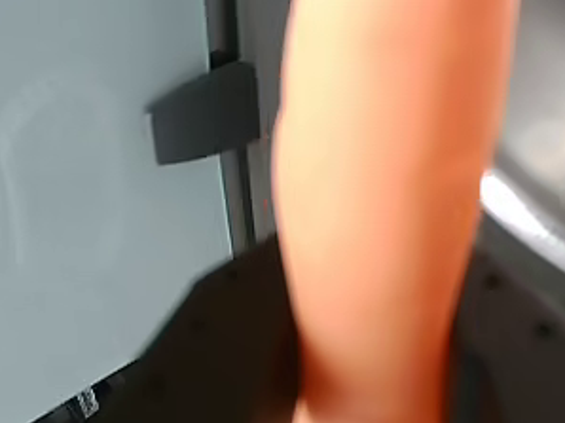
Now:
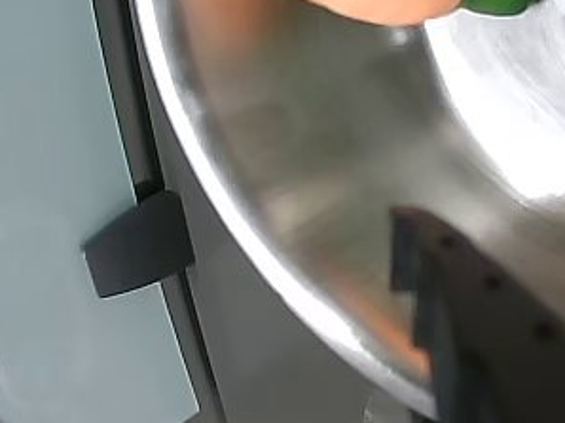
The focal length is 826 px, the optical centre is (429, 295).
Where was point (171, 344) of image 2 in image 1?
[218, 217]
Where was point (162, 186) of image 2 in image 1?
[236, 57]
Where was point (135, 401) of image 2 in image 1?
[176, 279]
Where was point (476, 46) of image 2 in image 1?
out of view
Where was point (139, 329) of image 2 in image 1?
[191, 203]
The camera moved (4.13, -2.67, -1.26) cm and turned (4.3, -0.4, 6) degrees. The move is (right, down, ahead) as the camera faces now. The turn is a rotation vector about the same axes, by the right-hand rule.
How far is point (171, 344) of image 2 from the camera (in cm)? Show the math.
In image 1: (218, 217)
Lens distortion: too large to triangulate
Depth: about 54.3 cm
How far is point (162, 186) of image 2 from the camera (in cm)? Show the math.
In image 1: (236, 57)
Lens distortion: too large to triangulate
Depth: about 48.6 cm
